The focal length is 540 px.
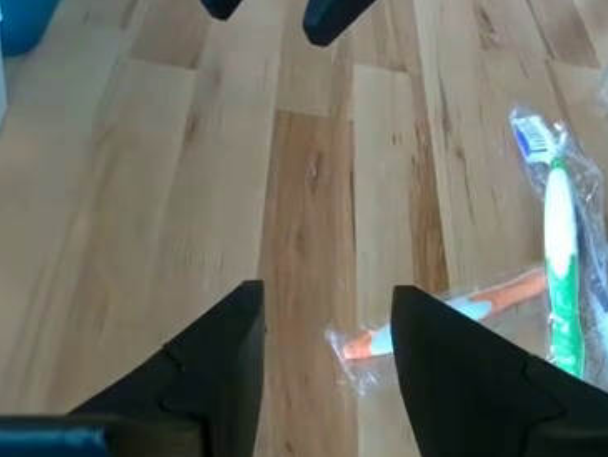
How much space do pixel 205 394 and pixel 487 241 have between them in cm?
23.8

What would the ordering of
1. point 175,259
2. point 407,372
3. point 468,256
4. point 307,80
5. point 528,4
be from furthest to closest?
point 528,4 → point 307,80 → point 468,256 → point 175,259 → point 407,372

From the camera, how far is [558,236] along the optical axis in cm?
26.0

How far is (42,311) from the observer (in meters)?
0.209

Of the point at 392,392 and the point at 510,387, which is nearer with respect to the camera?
the point at 510,387

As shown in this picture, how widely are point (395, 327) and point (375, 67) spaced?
26.1cm

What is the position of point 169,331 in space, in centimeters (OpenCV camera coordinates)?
(-5.4, 4.1, 21.6)

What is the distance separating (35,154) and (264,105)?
11.9 cm

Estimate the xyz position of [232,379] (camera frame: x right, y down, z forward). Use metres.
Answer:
(-0.009, 0.019, 0.069)

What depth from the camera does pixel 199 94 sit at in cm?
29.1

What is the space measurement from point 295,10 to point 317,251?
0.181 meters

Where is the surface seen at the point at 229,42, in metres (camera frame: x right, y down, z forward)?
(-0.045, -0.111, 0.320)

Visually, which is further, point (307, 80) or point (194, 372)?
point (307, 80)

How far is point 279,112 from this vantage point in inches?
11.66

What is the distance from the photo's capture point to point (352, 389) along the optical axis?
0.219m

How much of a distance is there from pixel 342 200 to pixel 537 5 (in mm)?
267

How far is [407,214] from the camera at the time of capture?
27.5 centimetres

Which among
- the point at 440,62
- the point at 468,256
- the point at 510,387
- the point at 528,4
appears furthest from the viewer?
the point at 528,4

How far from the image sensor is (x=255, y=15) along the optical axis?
1.113 ft

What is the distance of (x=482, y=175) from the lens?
301 mm

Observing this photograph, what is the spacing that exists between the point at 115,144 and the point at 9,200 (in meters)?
0.056

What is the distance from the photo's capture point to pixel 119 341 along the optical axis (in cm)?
20.9

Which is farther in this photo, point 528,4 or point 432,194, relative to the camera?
point 528,4
